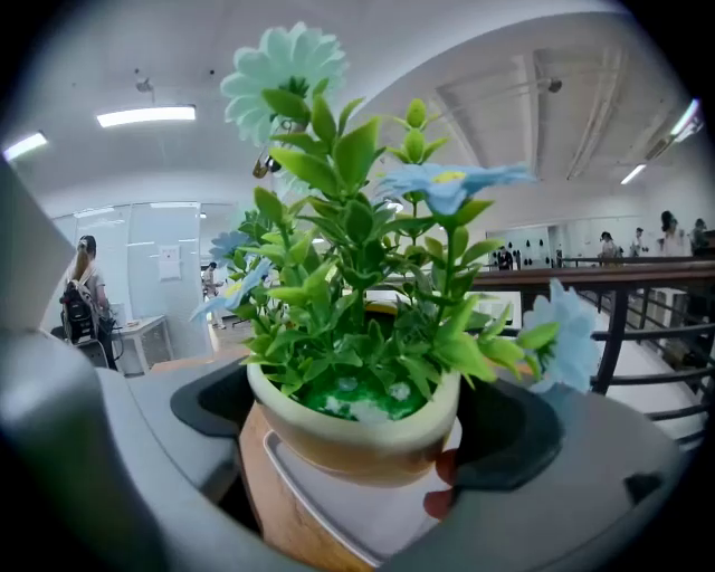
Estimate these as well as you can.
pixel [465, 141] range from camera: 2.70 metres.
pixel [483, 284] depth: 0.60 metres.
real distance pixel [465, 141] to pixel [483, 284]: 4.25 metres.
